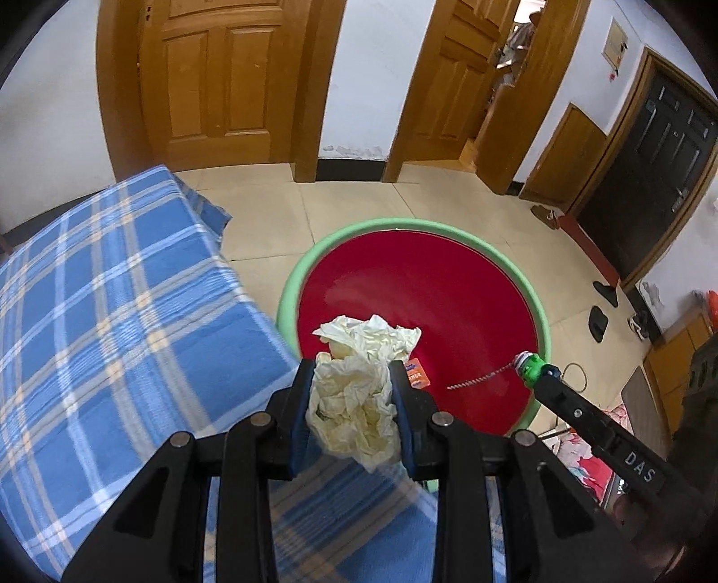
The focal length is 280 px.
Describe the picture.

A black gripper holds a crumpled pale wad over a blue plaid cloth and a red round surface with a green rim, in a tiled room with wooden doors.

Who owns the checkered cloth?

The photo can't tell me who owns it.

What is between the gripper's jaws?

A crumpled, pale wad.

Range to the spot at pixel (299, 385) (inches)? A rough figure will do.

4

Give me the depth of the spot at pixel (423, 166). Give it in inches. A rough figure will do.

63

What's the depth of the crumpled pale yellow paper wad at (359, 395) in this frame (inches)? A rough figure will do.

4

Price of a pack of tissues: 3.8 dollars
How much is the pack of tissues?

3.8 dollars

